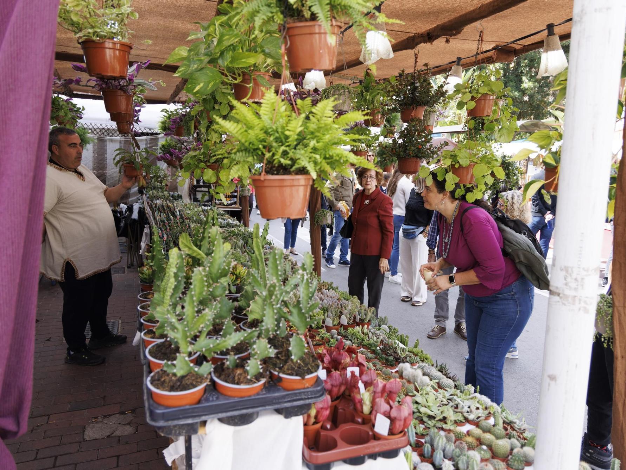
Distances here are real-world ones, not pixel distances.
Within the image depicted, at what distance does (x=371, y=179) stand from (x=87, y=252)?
262 cm

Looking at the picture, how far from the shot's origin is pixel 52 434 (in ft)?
9.18

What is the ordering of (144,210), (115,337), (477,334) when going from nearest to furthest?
(477,334) → (115,337) → (144,210)

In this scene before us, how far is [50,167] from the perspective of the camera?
326 cm

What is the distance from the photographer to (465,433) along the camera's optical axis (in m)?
1.79

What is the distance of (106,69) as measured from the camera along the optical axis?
2.24m

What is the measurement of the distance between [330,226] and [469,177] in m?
4.59

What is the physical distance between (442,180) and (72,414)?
3045 millimetres

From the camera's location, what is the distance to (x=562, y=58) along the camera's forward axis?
11.4ft

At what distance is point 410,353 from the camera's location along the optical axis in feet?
7.85

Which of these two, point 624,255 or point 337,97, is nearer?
point 624,255

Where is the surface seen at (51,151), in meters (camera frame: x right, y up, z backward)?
(-2.05, 0.65, -3.40)

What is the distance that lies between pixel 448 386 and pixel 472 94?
2.22m

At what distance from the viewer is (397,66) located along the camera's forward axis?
541cm

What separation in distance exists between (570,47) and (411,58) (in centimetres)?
400

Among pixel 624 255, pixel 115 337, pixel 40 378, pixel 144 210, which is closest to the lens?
pixel 624 255

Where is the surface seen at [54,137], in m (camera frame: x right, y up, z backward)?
(-1.99, 0.75, -3.34)

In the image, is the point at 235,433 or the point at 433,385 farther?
the point at 433,385

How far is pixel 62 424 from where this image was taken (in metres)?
2.92

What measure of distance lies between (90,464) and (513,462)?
7.52 feet

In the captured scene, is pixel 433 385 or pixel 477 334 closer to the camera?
pixel 433 385

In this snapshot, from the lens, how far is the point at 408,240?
559 centimetres

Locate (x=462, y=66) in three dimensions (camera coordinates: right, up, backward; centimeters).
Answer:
(173, 195, -503)
